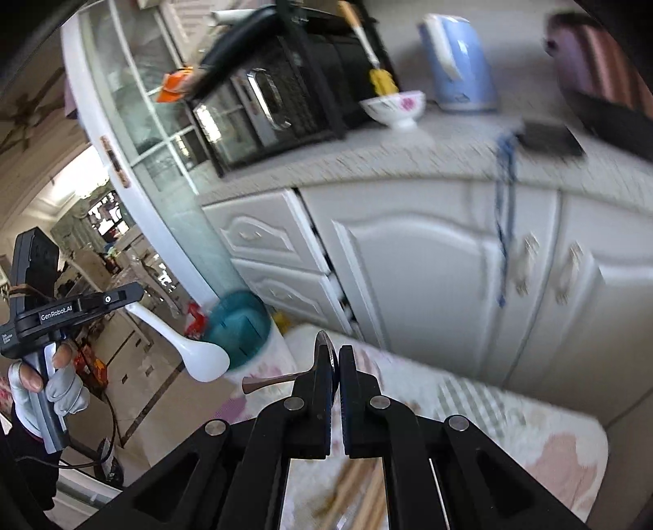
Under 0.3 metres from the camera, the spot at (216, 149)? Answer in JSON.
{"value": false}
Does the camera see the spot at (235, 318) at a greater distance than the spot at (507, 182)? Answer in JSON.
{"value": true}
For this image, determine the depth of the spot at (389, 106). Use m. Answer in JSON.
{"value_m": 0.341}
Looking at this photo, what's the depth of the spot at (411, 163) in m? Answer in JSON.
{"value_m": 0.275}
